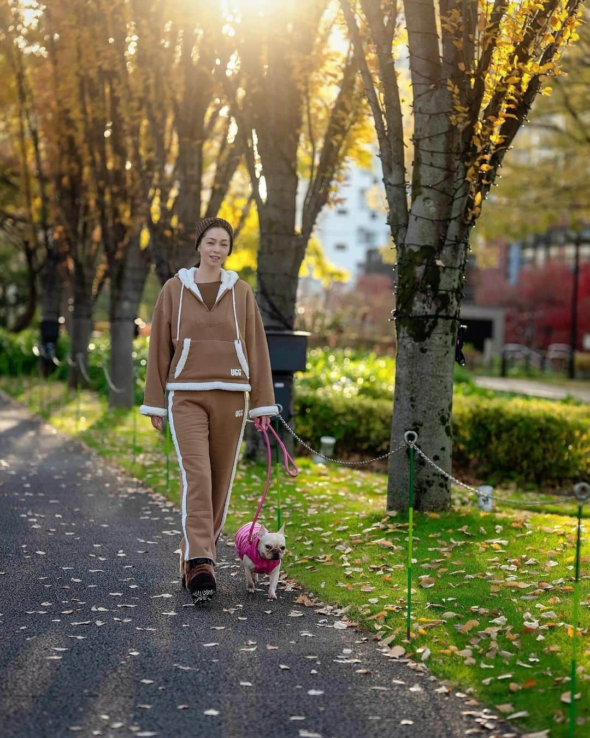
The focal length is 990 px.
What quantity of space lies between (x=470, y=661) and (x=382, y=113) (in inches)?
199

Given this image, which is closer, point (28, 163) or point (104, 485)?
point (104, 485)

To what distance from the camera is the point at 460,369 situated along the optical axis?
26.2 metres

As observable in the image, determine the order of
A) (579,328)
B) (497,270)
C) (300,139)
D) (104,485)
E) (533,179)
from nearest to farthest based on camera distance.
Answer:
(104,485), (300,139), (533,179), (579,328), (497,270)

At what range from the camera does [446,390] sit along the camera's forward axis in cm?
829

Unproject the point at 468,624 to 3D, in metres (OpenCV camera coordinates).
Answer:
(0.96, 1.41, 5.49)

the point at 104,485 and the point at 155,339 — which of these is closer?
the point at 155,339

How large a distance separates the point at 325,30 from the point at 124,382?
8833 millimetres

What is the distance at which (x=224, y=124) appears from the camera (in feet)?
53.8

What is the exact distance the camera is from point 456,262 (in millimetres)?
8164

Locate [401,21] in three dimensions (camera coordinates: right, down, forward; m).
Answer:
(1.07, -3.47, 9.91)

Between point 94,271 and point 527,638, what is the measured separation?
754 inches

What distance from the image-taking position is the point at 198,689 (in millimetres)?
4477

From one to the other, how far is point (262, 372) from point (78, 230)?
16.9 meters

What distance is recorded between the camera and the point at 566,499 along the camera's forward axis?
15.3 feet

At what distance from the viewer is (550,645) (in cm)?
511

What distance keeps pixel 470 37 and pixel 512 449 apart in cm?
600

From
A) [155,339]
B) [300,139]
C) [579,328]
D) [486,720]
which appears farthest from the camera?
[579,328]

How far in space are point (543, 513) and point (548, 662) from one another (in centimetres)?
568

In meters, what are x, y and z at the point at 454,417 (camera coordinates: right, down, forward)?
(1.99, 0.61, 12.41)

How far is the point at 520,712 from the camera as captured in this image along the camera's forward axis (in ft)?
14.0

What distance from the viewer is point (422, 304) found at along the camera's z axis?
26.8 ft

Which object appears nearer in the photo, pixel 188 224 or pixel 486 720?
pixel 486 720
